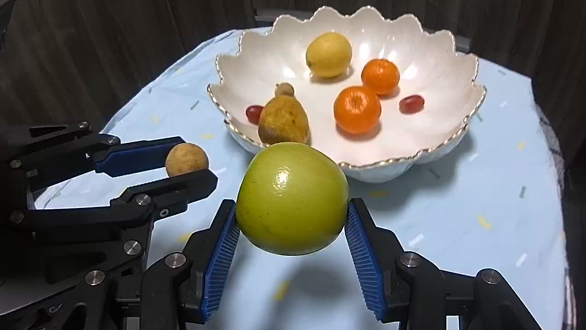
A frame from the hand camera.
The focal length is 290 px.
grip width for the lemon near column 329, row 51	59 millimetres
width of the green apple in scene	42 millimetres
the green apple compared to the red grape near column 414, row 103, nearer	the green apple
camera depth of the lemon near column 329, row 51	322 millimetres
